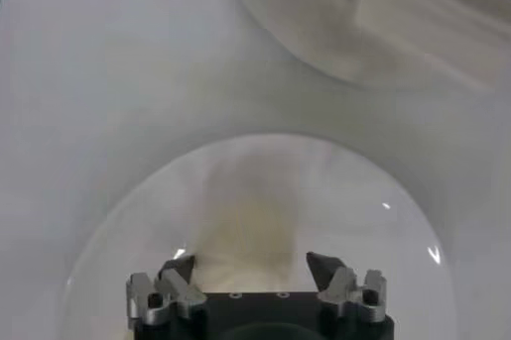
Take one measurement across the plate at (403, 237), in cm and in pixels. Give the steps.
Physical size: about 27.1 cm
Edges: (86, 249), (439, 249)
Apparent size = 439 - 86 = 353 px
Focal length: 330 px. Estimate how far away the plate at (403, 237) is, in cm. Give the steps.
Distance = focal length * physical size / apparent size = 330 * 27.1 / 353 = 25.3 cm
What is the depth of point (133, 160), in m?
0.241
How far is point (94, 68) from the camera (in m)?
0.236
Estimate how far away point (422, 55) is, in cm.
28.5
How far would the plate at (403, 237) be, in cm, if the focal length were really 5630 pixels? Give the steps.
Distance = focal length * physical size / apparent size = 5630 * 27.1 / 353 = 432.2 cm
